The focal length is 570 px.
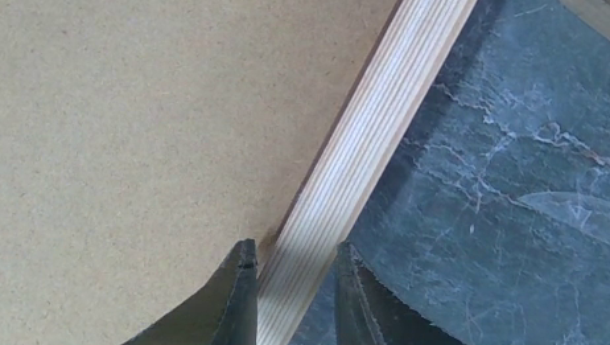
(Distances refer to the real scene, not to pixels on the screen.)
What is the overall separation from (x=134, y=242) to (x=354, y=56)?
8.1 centimetres

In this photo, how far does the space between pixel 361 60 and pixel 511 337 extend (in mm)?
90

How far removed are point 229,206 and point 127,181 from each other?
30 mm

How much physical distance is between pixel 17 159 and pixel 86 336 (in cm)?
5.6

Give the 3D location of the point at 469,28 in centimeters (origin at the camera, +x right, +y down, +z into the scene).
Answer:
(4.4, -3.8, 15.3)

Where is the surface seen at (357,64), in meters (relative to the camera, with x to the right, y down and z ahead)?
(0.014, -0.028, 0.150)

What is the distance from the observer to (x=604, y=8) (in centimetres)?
13.1

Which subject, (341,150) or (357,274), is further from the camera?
(341,150)

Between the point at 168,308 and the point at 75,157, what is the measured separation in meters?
0.051

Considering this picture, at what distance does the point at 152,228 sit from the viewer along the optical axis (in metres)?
0.162

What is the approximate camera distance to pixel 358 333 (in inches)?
3.65

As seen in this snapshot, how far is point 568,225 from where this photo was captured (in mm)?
157

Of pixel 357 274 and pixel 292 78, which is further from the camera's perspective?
pixel 292 78

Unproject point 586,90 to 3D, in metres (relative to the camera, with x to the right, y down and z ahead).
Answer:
(0.075, -0.022, 0.151)

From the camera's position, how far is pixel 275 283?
157 mm

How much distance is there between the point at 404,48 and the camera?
0.470ft

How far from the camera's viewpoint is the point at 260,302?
0.519 ft

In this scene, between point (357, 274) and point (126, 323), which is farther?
point (126, 323)

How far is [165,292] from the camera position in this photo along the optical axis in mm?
165

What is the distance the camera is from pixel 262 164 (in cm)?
15.6
